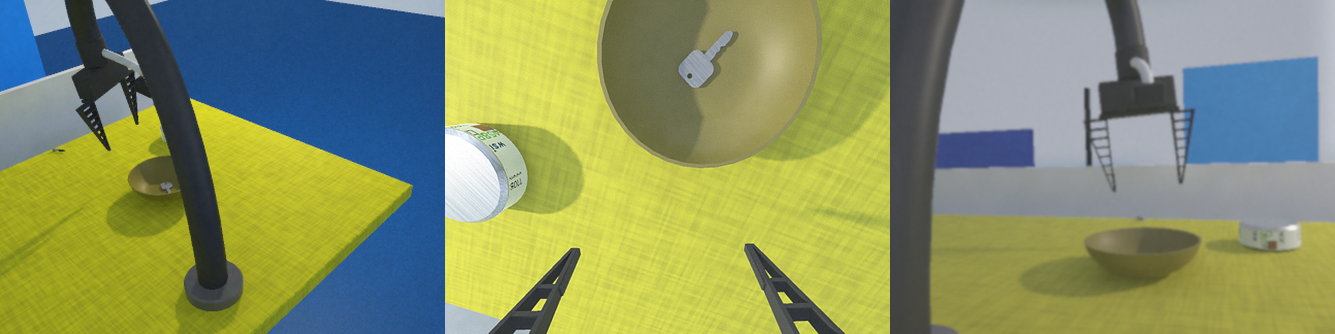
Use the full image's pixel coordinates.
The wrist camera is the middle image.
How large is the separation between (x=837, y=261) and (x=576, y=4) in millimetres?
328

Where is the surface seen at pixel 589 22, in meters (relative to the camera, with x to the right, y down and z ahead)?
(-0.061, -0.112, 0.184)

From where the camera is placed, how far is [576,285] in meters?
0.27

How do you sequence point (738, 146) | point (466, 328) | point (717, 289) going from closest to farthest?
point (738, 146) → point (717, 289) → point (466, 328)

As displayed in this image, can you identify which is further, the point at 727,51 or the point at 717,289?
the point at 717,289

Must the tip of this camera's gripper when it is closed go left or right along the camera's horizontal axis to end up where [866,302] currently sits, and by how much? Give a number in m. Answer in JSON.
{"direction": "right", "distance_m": 0.213}

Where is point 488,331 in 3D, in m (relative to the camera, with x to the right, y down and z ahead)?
(-0.313, 0.287, 0.414)

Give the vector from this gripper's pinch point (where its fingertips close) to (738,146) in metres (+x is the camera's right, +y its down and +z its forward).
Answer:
(0.057, -0.063, 0.042)

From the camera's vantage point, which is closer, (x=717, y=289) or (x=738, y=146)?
(x=738, y=146)

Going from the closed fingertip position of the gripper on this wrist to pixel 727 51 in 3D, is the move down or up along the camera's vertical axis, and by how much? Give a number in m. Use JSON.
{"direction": "up", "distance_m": 0.135}

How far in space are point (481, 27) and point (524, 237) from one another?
0.20 metres

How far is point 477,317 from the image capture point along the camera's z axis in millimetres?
427

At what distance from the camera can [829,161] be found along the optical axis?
0.677 feet

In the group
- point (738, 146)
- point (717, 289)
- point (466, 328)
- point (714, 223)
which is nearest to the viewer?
point (738, 146)

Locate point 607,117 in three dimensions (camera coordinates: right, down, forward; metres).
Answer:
(-0.052, -0.043, 0.206)

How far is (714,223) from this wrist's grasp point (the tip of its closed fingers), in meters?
0.11

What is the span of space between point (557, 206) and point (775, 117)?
0.697 ft

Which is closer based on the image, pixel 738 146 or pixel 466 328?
pixel 738 146

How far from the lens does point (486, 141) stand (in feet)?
0.62

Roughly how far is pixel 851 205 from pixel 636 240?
0.21 metres

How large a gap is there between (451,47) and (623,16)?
154mm

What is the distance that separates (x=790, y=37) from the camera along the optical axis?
0.16 metres

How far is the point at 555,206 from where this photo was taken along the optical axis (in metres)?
0.24

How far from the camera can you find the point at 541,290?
0.11m

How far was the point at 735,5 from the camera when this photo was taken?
0.17 metres

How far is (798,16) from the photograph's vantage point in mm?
150

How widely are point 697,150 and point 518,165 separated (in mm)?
158
